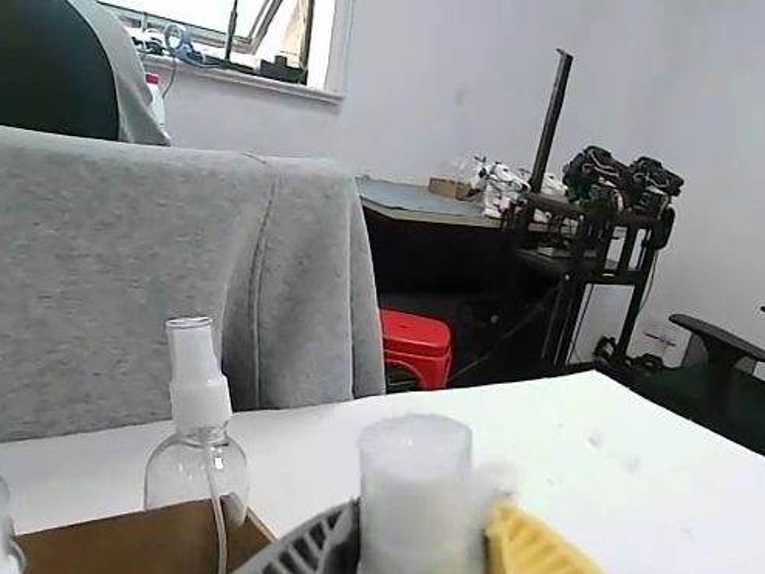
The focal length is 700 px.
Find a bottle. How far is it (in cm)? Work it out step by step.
Pixel: (197, 466)
Edge pixels: (146, 474), (248, 474)
Size in pixels = 248 - 146 = 102 px
True size ~ 4.5 cm
Distance from the camera = focal length * true size / size in pixels = 700 * 4.5 / 102 = 30.9 cm
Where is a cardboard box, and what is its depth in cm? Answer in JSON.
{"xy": [93, 571], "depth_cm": 32.5}
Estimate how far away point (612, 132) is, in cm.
292.8
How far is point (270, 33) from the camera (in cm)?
226.5
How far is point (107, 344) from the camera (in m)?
0.480
